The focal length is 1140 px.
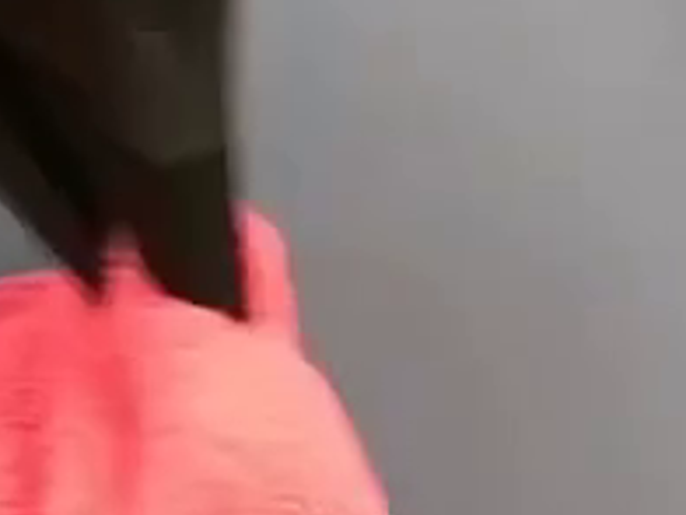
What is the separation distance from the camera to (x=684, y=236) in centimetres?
26.7

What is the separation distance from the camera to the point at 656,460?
0.222 m

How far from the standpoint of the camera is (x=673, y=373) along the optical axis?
0.238 meters

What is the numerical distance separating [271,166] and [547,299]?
0.226 feet

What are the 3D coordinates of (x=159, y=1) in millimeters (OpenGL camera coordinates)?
(-28, 37, -172)

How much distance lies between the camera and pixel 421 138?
278 millimetres

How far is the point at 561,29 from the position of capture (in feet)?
1.039

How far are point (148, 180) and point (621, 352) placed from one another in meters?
0.111

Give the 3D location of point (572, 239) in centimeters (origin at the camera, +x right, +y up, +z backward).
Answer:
(5.1, 0.3, -26.1)

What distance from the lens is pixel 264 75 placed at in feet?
0.932

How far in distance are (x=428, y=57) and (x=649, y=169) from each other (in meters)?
0.062

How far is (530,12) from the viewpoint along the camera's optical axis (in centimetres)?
32.0

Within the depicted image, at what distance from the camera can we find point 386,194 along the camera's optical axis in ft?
0.860

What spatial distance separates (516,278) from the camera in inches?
9.83

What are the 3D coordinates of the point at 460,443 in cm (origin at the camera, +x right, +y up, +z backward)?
(2.2, -3.6, -21.7)
